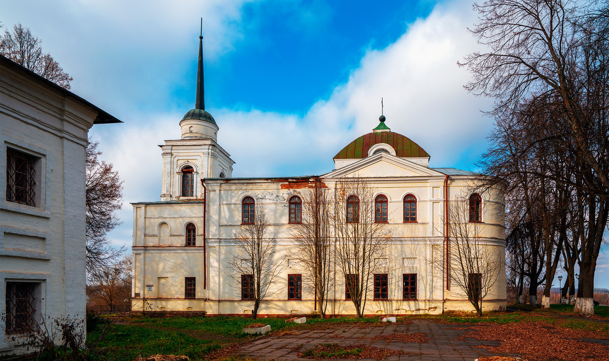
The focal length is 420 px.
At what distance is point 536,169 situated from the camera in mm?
15367

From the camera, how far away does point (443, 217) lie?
22641 millimetres

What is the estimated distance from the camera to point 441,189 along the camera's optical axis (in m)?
22.8

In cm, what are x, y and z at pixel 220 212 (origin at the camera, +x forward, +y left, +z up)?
(2402, 479, -182)

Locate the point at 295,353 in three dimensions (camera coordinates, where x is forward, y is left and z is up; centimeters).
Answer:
(1062, 23, -435)

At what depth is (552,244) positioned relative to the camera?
81.5 feet

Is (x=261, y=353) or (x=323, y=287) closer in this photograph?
(x=261, y=353)

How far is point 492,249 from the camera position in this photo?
889 inches

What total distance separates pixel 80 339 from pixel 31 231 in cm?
244

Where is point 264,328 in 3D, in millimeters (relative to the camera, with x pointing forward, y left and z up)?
(14930, 1425, -5218)

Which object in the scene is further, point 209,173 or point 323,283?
point 209,173

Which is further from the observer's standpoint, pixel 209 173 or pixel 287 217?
pixel 209 173

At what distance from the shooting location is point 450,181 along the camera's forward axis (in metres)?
22.9

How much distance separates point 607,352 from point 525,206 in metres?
8.97

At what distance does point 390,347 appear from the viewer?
36.7 feet

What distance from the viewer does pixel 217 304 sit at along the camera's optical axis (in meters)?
23.0

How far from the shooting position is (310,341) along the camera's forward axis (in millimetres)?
12633

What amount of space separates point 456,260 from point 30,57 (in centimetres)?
2227

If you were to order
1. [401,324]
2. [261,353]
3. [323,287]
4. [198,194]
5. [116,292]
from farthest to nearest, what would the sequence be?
[116,292]
[198,194]
[323,287]
[401,324]
[261,353]

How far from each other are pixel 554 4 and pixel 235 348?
13.9 m

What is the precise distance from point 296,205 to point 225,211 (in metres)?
4.09

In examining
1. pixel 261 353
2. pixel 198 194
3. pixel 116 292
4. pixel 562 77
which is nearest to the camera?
pixel 261 353

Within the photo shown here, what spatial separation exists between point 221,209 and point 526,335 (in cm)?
1639
